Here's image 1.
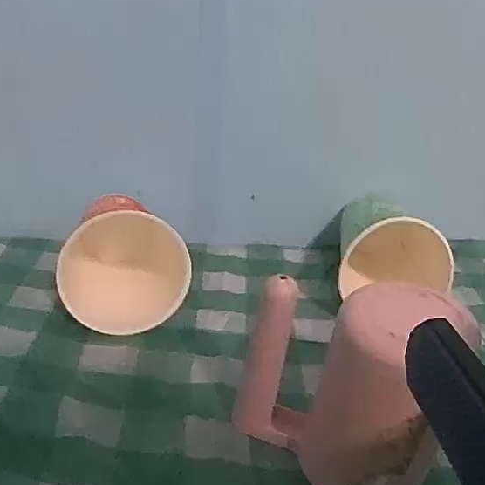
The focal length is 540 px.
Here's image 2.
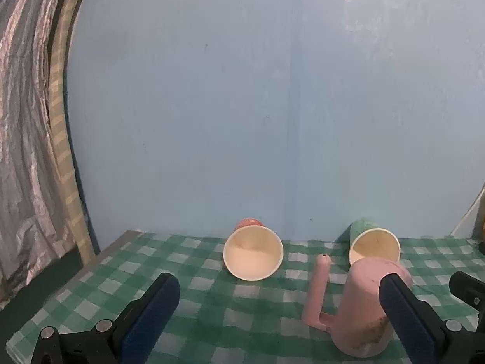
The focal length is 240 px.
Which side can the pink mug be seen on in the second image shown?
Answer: right
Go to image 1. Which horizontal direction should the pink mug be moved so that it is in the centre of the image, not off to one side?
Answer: left
